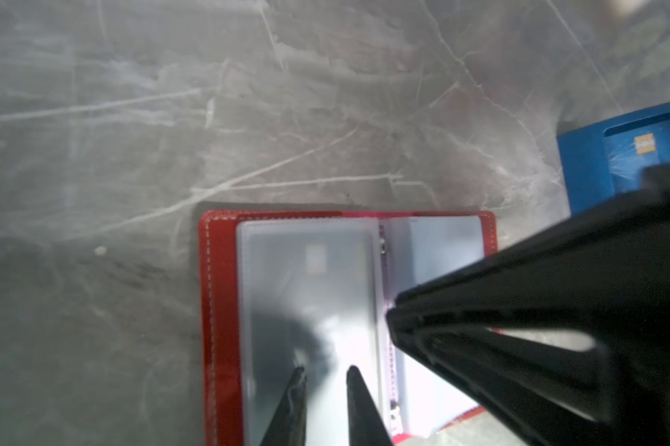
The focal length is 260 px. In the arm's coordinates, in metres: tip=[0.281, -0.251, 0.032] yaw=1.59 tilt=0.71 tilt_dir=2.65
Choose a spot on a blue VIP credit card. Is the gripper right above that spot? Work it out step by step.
Blue VIP credit card: pixel (627, 155)
Spot straight below the gripper: (319, 363)
Gap right in the image ≈ 0.207 m
Gap up in the image ≈ 0.108 m
Image right, in the arm's axes = (cos(yaw), sin(yaw)) = (cos(1.59), sin(1.59)) = (-0.019, 1.000)
Image up, in the arm's axes = (-sin(yaw), cos(yaw)) = (-1.000, -0.019)
Move = gap right × image right + gap up × image up = 0.207 × (-0.019, 1.000) + 0.108 × (-1.000, -0.019) = (-0.112, 0.205) m
New position = tip + move = (0.281, -0.251) + (-0.112, 0.205) = (0.169, -0.046) m
Distance to move = √((-0.112)² + 0.205²) = 0.234 m
Lined up (within 0.02 m)? 0.234 ≥ 0.02, so no
